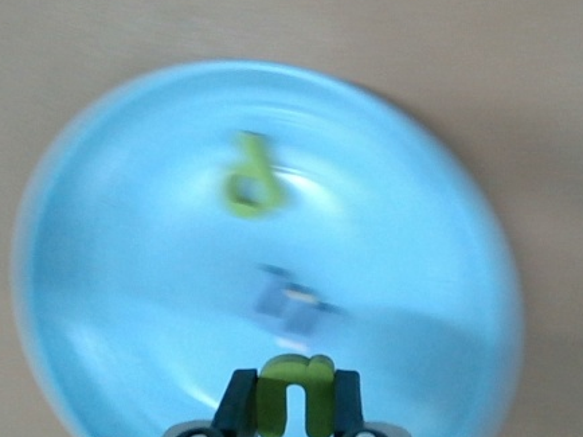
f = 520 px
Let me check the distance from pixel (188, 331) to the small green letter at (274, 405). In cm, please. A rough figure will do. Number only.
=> 10
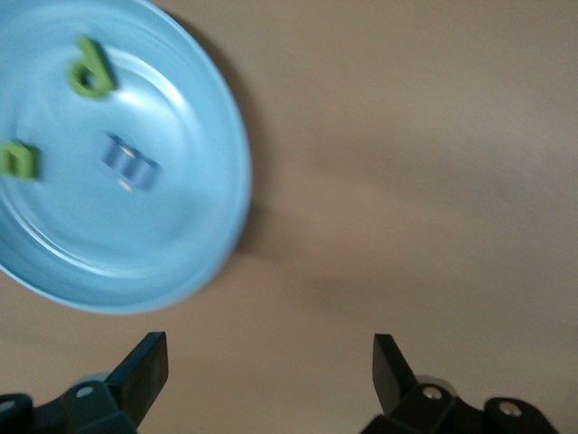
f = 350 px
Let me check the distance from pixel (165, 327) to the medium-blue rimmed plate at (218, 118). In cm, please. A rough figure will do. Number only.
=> 17
